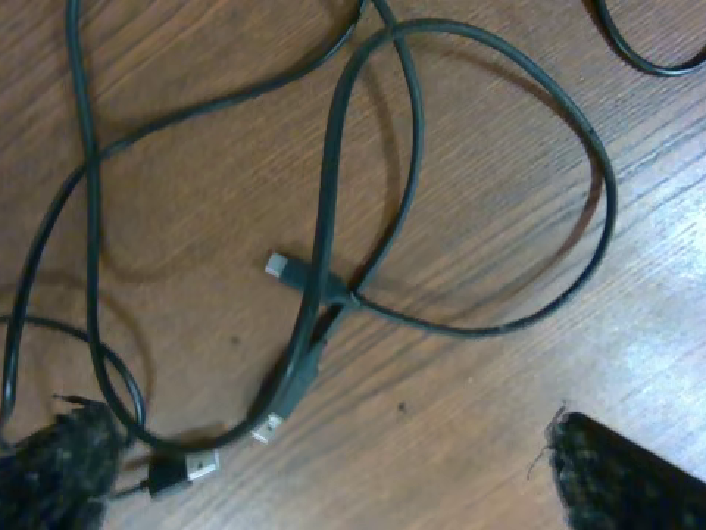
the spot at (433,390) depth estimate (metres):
0.209
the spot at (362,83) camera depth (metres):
0.185
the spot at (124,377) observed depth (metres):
0.193
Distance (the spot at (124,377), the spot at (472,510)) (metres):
0.167
